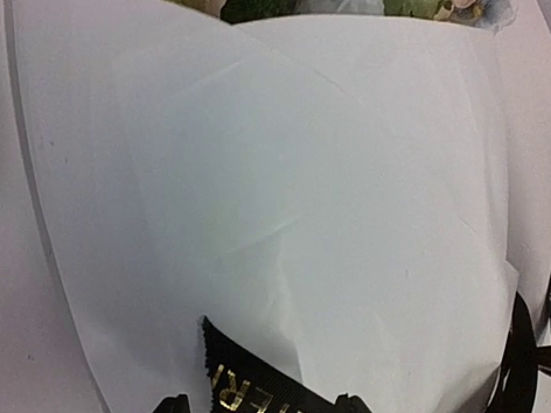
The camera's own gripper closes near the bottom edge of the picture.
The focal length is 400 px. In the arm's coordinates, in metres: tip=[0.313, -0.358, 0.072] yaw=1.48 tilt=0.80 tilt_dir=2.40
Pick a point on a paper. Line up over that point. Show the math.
Paper: at (242, 183)
Going straight down, the gripper lands at: (188, 366)
Gap right in the image ≈ 0.003 m
Gap up in the image ≈ 0.065 m
Image right, in the arm's axes = (cos(yaw), sin(yaw)) = (cos(1.48), sin(1.48)) = (0.091, 0.996)
Image up, in the arm's axes = (-sin(yaw), cos(yaw)) = (-0.996, 0.091)
Move = gap right × image right + gap up × image up = 0.003 × (0.091, 0.996) + 0.065 × (-0.996, 0.091) = (-0.064, 0.009) m
Target = tip + move = (0.313, -0.358) + (-0.064, 0.009) = (0.249, -0.349) m
Length of the move = √((-0.064)² + 0.009²) = 0.065 m
Lined up before the move (within 0.02 m)? 0.065 ≥ 0.02, so no
